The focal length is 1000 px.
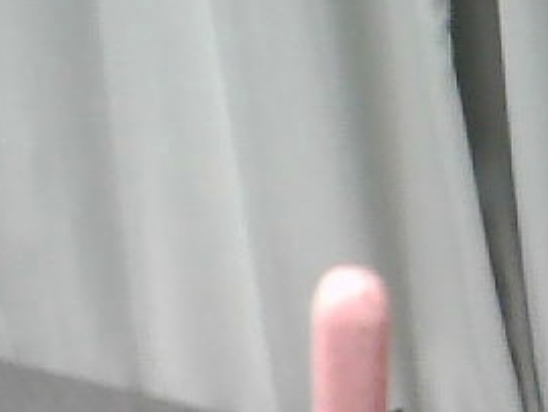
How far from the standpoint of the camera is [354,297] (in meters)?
0.091

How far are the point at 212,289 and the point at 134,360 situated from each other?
0.368 feet

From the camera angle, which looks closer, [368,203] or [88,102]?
[368,203]

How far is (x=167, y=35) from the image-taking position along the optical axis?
0.705m

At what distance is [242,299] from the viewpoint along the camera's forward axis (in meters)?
0.747

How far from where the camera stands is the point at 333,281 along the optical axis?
0.093 meters

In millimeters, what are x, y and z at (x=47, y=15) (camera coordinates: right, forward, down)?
(-164, 747, -138)

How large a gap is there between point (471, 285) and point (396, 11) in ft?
0.582

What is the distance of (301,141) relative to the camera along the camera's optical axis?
0.669 meters

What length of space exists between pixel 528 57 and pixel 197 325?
0.341m

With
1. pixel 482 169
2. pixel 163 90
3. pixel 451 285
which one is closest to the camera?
pixel 482 169

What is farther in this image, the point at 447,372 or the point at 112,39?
the point at 112,39

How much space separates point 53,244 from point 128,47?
0.592 feet

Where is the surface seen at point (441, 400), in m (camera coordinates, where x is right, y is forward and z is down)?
(0.119, 0.697, 0.138)

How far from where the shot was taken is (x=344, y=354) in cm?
9.2

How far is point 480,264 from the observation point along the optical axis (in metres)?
0.620

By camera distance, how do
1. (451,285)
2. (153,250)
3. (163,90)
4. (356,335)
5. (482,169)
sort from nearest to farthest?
(356,335) < (482,169) < (451,285) < (163,90) < (153,250)

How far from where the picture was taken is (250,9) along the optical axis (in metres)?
0.655

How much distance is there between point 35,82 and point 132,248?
0.473 feet

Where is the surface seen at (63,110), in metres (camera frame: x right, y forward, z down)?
(-0.158, 0.768, -0.071)

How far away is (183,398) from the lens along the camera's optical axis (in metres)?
0.808

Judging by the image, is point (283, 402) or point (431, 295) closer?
point (431, 295)

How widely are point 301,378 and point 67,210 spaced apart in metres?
0.227
